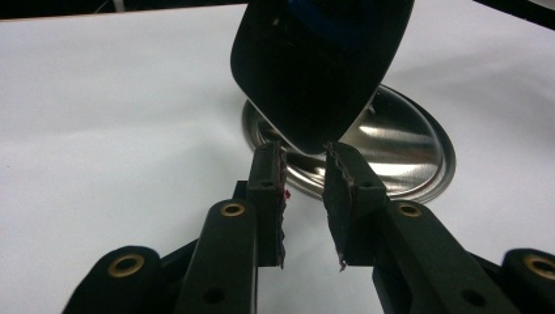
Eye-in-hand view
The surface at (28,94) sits 191 mm from the camera.
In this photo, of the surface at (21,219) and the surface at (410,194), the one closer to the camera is the surface at (21,219).
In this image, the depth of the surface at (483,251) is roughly 145 mm.
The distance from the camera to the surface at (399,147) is 187 mm.
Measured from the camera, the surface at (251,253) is 58 mm away.
